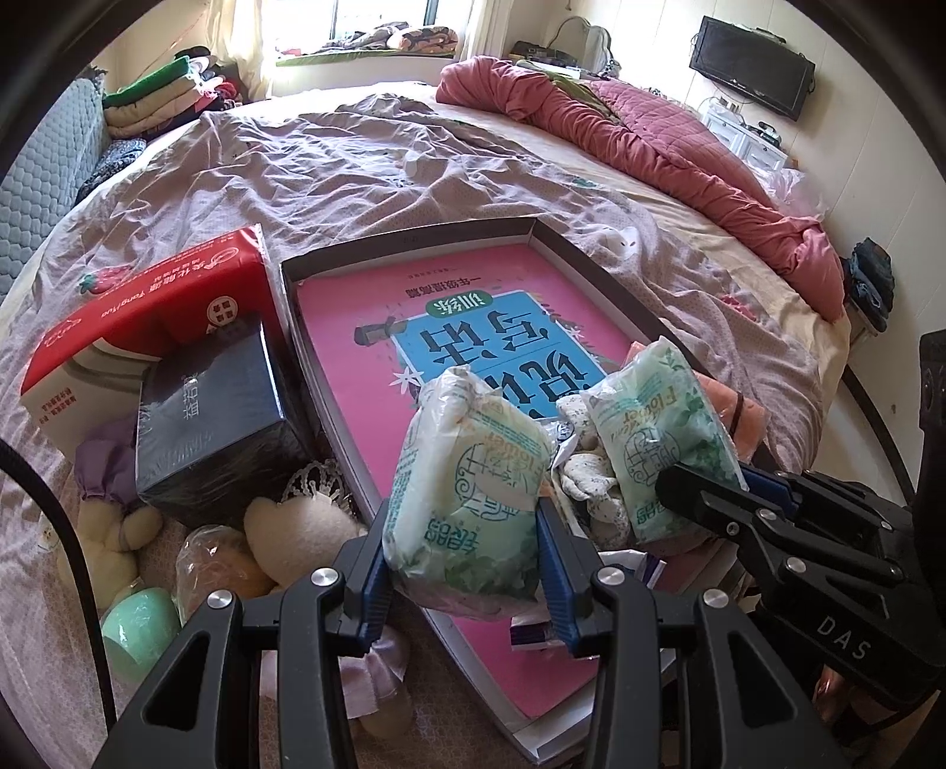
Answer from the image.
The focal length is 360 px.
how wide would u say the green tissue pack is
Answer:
Approx. 4.5cm
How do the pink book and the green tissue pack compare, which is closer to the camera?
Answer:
The green tissue pack
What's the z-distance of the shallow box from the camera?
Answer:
Approx. 26.8cm
